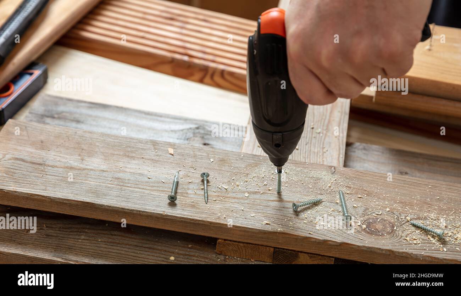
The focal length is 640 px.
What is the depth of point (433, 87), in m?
0.870
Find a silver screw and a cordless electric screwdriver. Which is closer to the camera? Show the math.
Silver screw: at (428, 229), depth: about 71.3 cm
Cordless electric screwdriver: at (273, 91), depth: about 64.0 cm
Comparison: 64.0 < 71.3
Answer: cordless electric screwdriver
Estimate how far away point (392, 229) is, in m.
0.717
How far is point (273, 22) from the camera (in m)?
0.615
